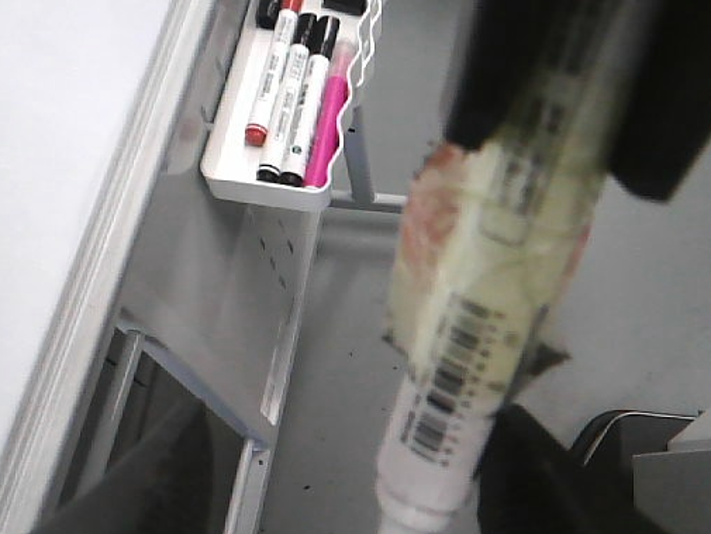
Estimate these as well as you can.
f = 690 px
Can you tell if the surface at (686, 119) is closer to the camera than the surface at (86, 248)? Return a boolean. true
Can you tell if the surface at (321, 297) is closer to the camera than the surface at (475, 172)? Return a boolean. false
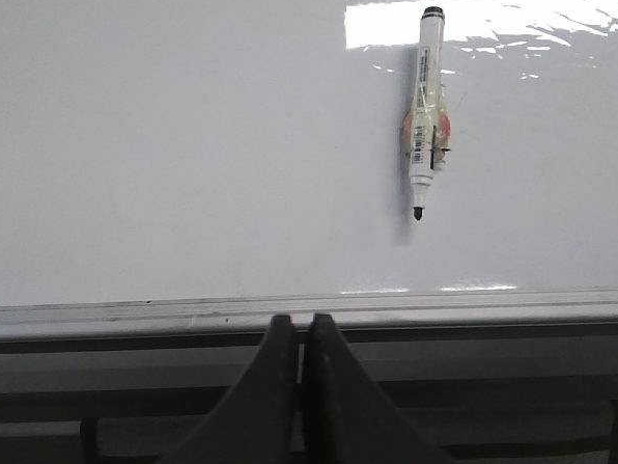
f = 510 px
Can you tell if the surface at (539, 35) is closer to the camera than the surface at (213, 427)? Return a boolean. false
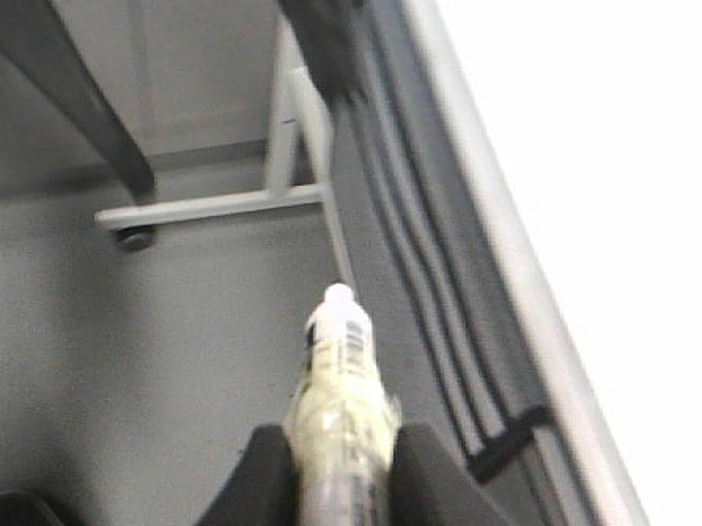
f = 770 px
Can you tell if the surface at (304, 222) is closer to the camera than the surface at (325, 479)? Return a boolean. false
